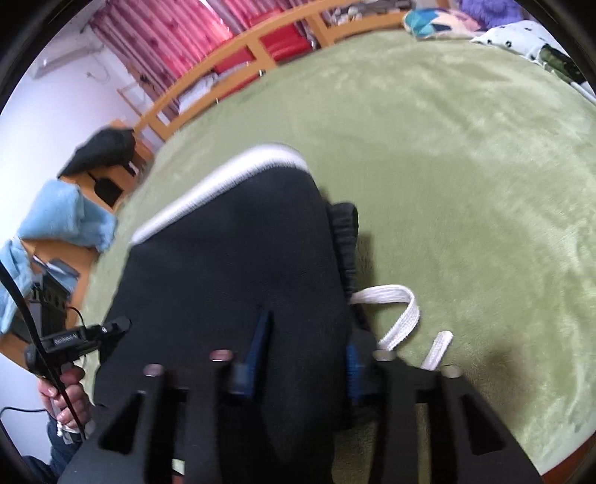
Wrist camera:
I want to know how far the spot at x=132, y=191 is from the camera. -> About 0.935 metres
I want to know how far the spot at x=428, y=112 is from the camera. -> About 0.222 metres
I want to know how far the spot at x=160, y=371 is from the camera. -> About 0.068 metres
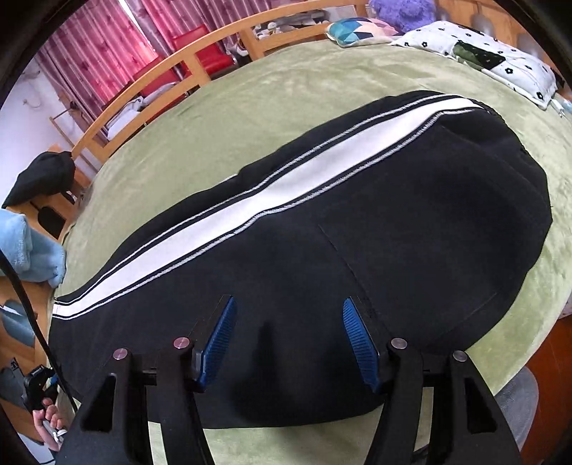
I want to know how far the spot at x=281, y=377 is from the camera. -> About 0.141 metres
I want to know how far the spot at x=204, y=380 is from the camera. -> About 0.063 metres
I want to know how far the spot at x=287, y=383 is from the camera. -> About 0.137 metres
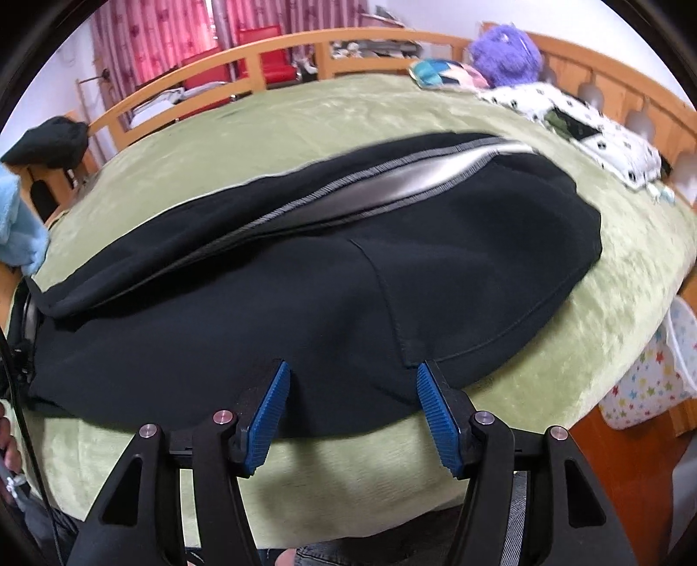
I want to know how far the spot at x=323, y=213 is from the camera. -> About 0.224 metres
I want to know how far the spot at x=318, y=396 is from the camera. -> About 0.136 metres
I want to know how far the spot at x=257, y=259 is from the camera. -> About 0.205 metres
